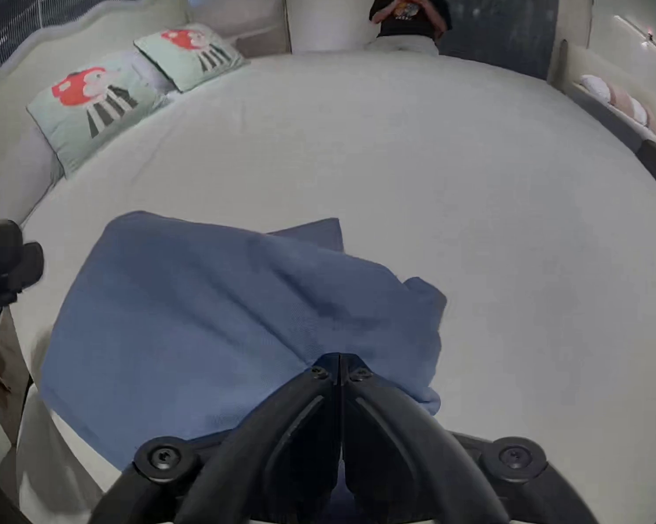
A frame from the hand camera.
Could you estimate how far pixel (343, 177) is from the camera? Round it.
22 cm.
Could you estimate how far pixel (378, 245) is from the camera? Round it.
16 cm.
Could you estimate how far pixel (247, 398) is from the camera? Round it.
12 cm.
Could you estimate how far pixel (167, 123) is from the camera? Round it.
44 cm.
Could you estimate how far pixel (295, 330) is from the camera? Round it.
13 cm.
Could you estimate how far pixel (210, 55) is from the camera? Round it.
73 cm.
